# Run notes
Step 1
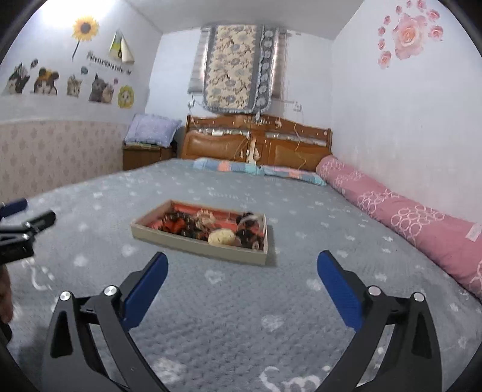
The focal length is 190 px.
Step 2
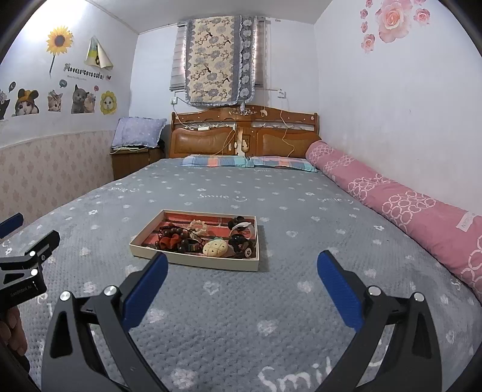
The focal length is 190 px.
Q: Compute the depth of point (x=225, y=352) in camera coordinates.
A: 209mm.
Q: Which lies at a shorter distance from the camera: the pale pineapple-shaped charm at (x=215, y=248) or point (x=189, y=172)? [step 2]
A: The pale pineapple-shaped charm at (x=215, y=248).
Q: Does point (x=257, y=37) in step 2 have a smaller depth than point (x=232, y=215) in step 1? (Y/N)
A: N.
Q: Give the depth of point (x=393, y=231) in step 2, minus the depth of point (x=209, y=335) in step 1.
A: 351mm.
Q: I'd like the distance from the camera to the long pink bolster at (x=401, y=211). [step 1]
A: 608mm.
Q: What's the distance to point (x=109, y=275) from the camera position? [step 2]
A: 327mm.
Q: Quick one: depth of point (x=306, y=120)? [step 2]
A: 2028mm.
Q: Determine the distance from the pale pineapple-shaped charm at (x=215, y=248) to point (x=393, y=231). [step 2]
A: 671mm.
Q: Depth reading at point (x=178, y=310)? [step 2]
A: 282mm.
